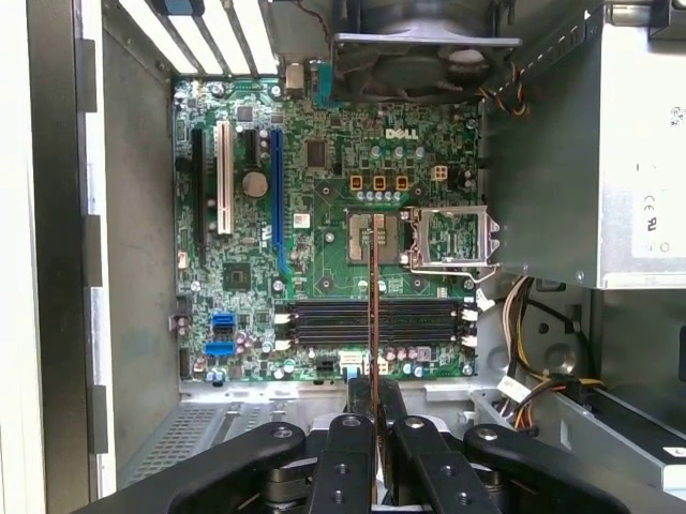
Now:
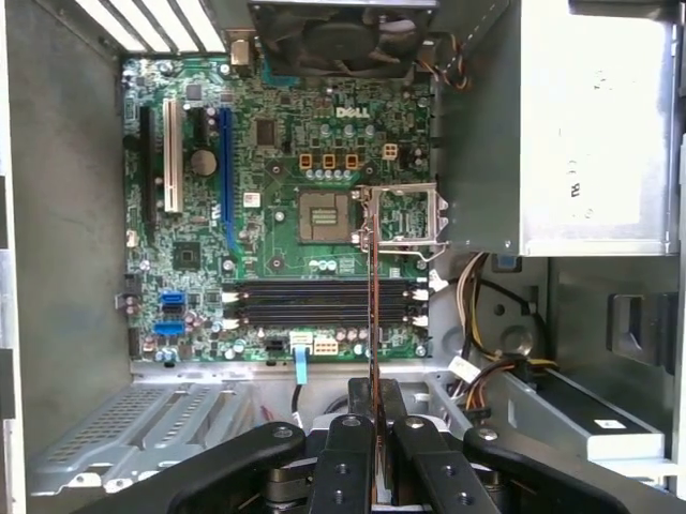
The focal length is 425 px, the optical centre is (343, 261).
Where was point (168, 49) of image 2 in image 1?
[221, 72]
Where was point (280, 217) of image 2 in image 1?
[330, 238]
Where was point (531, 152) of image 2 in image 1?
[608, 188]
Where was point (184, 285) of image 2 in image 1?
[234, 306]
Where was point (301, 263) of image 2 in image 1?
[350, 284]
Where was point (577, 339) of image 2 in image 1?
[626, 360]
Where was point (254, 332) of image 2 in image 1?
[303, 352]
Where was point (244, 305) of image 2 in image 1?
[295, 326]
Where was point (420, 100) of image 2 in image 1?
[469, 121]
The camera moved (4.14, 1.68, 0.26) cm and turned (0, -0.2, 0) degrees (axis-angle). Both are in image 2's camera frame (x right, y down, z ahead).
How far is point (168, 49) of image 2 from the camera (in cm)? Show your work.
Same point in image 1: (221, 72)
Lens distortion: small
With the camera's turn undone = (221, 72) rotated by (0, 0.2, 0) degrees = (223, 72)
Disparity in x = 223 - 168 = 55 px
Pixels from centre = 223 - 343 = -120 px
Depth = (focal length × move right - pixels from centre × move ahead) / disparity = (425 × 4.14 - (-120) × 0.26) / 55 = (1759.5 - (-31.2)) / 55 = 1790.7 / 55 = 32.6 cm
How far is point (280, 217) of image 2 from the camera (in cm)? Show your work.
Same point in image 1: (330, 238)
Lens distortion: small
With the camera's turn undone = (330, 238) rotated by (0, 0.2, 0) degrees = (331, 238)
Disparity in x = 331 - 280 = 51 px
Pixels from centre = 331 - 343 = -12 px
Depth = (focal length × move right - pixels from centre × move ahead) / disparity = (425 × 4.14 - (-12) × 0.26) / 51 = (1759.5 - (-3.12)) / 51 = 1762.62 / 51 = 34.6 cm
